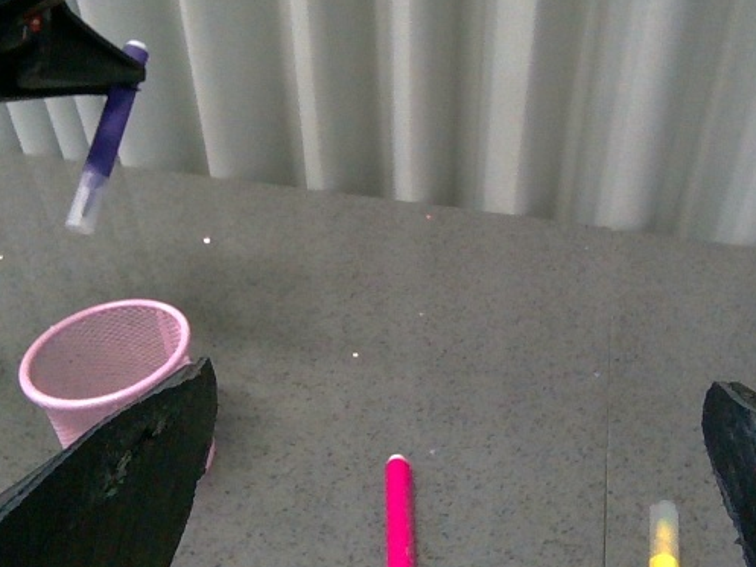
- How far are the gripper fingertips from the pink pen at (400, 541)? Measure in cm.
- Looks like 27.0 centimeters.
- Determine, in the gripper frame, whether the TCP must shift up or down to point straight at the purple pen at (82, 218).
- Shift down.
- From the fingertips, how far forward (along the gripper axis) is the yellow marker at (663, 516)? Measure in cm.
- Approx. 15.3 centimeters.
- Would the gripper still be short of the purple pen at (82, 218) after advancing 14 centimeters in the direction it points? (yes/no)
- Yes
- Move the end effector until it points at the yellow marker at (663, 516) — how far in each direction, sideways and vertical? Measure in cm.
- Correction is 13.8 centimeters right and 23.8 centimeters down.
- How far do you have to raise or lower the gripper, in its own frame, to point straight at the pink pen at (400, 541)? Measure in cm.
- Shift 23.4 centimeters down.
